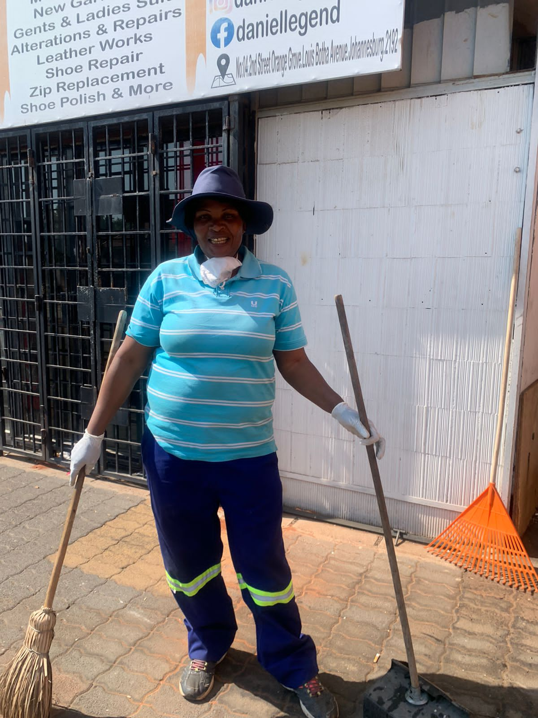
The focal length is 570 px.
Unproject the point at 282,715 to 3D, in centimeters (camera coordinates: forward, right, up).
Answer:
(241, 6, -150)

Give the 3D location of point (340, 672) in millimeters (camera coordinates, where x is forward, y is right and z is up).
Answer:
(2652, 331, -1446)

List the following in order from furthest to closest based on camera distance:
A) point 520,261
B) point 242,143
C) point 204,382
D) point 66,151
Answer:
1. point 66,151
2. point 242,143
3. point 520,261
4. point 204,382

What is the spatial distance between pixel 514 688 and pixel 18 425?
4620 mm

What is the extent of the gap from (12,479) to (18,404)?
32.5 inches

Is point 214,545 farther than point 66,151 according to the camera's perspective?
No

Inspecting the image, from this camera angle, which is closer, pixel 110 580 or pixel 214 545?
pixel 214 545

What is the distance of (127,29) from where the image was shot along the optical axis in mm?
4094

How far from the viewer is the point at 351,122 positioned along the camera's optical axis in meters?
3.70

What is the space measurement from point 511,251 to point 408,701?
242cm

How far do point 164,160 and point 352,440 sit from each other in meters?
2.49

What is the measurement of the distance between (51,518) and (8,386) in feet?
5.84

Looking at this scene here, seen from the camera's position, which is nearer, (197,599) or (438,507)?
(197,599)

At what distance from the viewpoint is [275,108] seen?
3941mm

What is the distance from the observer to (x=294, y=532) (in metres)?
3.96

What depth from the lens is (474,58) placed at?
131 inches

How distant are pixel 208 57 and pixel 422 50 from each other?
1.39m

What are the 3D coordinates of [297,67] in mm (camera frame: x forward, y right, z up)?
(3529, 172, 1795)

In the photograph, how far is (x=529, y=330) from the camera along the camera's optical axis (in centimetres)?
366

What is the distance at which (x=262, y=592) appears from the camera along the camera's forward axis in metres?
2.37

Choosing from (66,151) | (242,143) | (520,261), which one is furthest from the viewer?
(66,151)

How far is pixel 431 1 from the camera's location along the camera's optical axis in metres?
3.41

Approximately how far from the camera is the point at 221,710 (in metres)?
2.44
